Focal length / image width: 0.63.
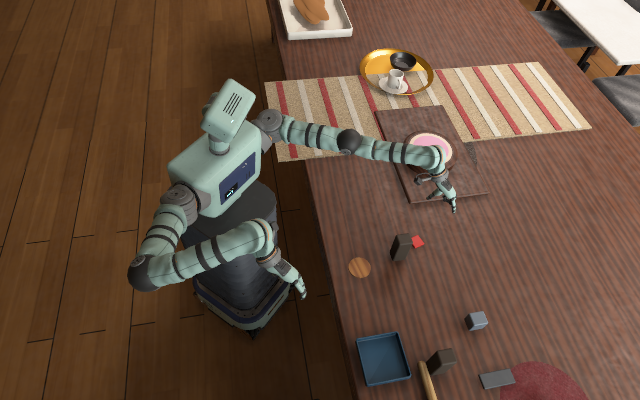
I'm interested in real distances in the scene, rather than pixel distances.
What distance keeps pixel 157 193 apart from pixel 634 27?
3609 millimetres

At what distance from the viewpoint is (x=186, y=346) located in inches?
86.42

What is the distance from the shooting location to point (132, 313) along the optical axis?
7.493 ft

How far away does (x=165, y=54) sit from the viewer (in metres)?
3.687

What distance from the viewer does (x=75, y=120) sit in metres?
3.139

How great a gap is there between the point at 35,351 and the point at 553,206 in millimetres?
2690

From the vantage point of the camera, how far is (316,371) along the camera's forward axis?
2157 mm

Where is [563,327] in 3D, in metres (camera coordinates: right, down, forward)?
(0.927, 0.485, 1.560)

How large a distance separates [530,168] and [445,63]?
882 mm

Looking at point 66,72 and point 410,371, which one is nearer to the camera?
point 410,371

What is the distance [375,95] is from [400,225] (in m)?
0.858

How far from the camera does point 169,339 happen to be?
2.212 meters

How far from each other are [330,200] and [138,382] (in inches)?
53.38

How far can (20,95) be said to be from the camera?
10.721 ft

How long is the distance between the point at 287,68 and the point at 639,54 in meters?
2.395

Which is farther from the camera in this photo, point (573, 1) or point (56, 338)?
point (573, 1)

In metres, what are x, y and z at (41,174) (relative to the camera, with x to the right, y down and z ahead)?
(-1.915, -0.175, 2.817)

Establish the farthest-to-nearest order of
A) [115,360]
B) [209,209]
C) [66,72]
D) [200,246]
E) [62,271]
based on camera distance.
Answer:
[66,72] > [62,271] > [115,360] > [209,209] > [200,246]

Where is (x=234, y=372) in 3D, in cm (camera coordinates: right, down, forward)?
(-44.5, 89.7, 213.1)

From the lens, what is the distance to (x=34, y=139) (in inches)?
118.18

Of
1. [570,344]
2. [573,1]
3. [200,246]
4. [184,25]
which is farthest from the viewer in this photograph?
[184,25]

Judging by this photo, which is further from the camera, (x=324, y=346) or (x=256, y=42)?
(x=256, y=42)

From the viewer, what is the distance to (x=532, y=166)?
204.9 centimetres
